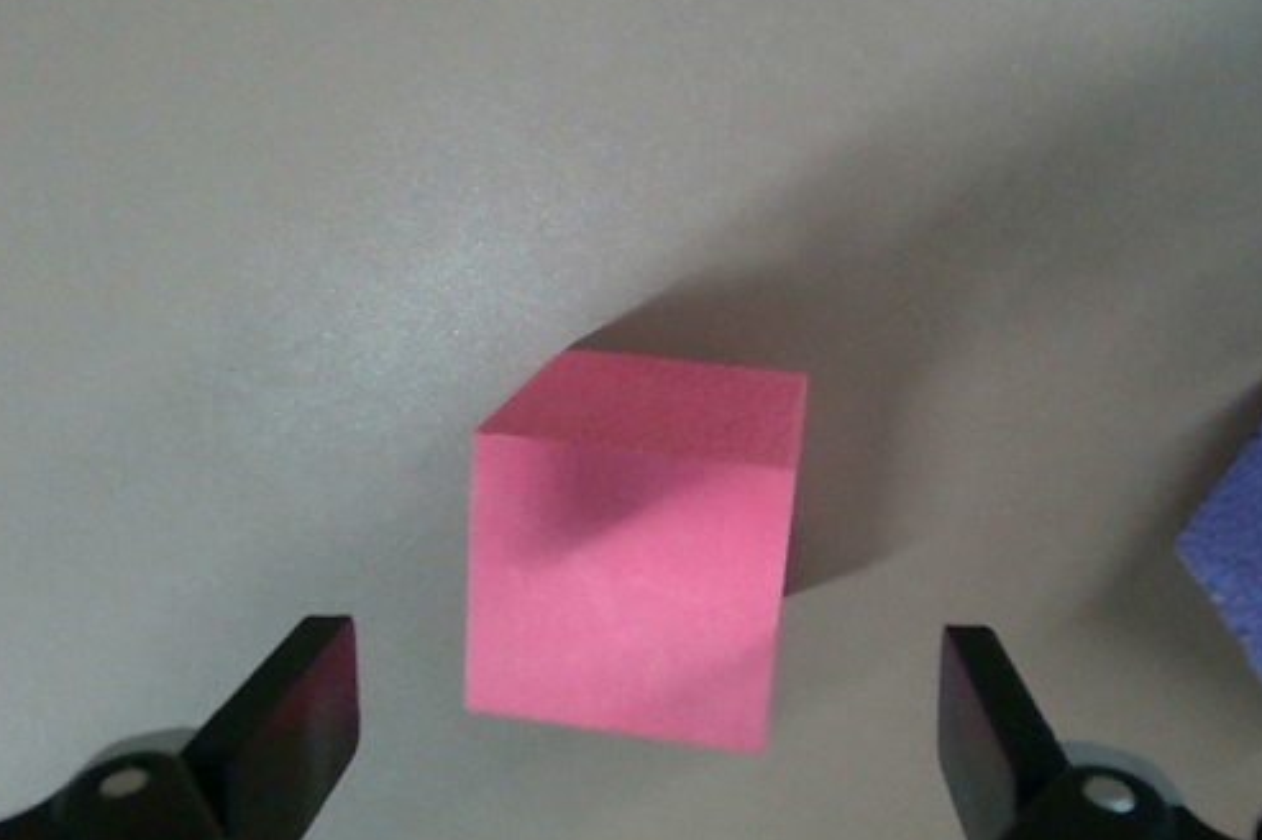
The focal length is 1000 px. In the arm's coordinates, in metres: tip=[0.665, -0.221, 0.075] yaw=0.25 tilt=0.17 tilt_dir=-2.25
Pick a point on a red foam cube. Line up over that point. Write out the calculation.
Red foam cube: at (633, 480)
Where the gripper would land: (673, 609)
Error right in the image ≈ -0.007 m
Error up in the image ≈ 0.026 m
Image right, in the arm's axes = (cos(yaw), sin(yaw)) = (cos(0.25), sin(0.25)) = (0.969, 0.247)
Image up, in the arm's axes = (-sin(yaw), cos(yaw)) = (-0.247, 0.969)
Move = error right · image right + error up · image up = -0.007 · (0.969, 0.247) + 0.026 · (-0.247, 0.969) = (-0.013, 0.023) m
New position = tip + move = (0.665, -0.221) + (-0.013, 0.023) = (0.652, -0.198) m
Length of the move = √((-0.013)² + 0.023²) = 0.026 m
Lined up already (within 0.02 m)? 0.026 ≥ 0.02, so no
